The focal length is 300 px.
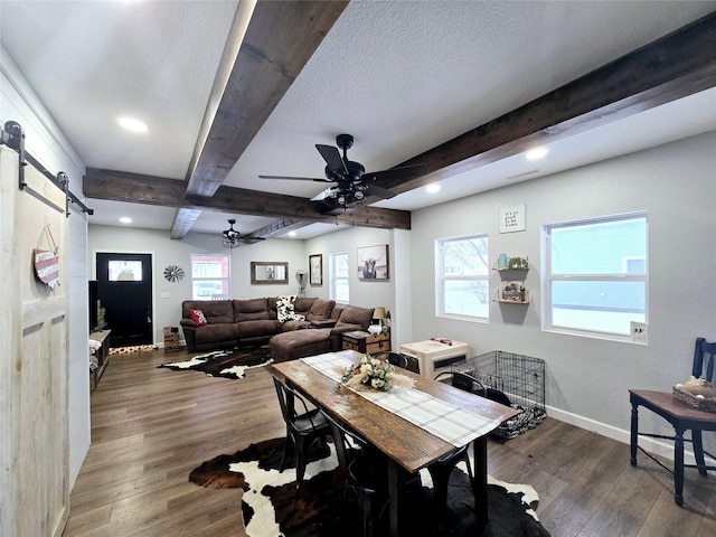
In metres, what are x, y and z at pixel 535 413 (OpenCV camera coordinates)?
(1.84, 1.50, 3.16)

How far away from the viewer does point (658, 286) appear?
254cm

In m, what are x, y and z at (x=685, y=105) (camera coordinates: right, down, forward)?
(2.06, -1.03, 1.92)

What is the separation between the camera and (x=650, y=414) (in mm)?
2582

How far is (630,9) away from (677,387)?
2.50 m

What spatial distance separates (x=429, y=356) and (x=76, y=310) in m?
3.46

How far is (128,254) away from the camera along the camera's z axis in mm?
6508

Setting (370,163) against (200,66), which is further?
(370,163)

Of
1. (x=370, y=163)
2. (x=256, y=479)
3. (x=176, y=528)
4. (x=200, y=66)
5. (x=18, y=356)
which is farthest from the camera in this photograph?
(x=370, y=163)

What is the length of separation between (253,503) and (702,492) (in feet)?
10.0

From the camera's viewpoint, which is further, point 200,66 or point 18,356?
point 200,66

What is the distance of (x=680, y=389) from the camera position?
220 cm

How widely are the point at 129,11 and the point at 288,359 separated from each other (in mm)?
4542

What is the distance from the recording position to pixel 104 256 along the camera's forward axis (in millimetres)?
6301

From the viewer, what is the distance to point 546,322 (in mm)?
3316

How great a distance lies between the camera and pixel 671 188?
2455 millimetres

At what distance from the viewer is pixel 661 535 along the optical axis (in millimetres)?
1782

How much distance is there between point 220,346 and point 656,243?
6.85 m

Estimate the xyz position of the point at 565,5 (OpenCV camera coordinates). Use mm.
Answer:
(820, -1041, 1203)

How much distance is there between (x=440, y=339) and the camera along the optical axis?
4.29 m

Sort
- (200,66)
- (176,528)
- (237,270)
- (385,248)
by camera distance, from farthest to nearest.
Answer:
(237,270)
(385,248)
(176,528)
(200,66)

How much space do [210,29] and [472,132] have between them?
5.60ft

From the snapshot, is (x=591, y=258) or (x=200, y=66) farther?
(x=591, y=258)
